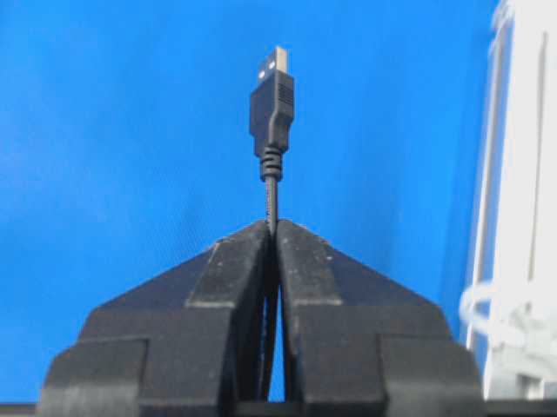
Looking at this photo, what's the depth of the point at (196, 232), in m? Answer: About 0.228 meters.
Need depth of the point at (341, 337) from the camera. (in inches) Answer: About 2.9 inches.
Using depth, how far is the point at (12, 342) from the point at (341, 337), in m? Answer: About 0.171 meters.
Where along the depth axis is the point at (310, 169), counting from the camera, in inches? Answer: About 9.6 inches.
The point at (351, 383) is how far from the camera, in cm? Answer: About 6.6 centimeters.
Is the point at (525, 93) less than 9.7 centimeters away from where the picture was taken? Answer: No.
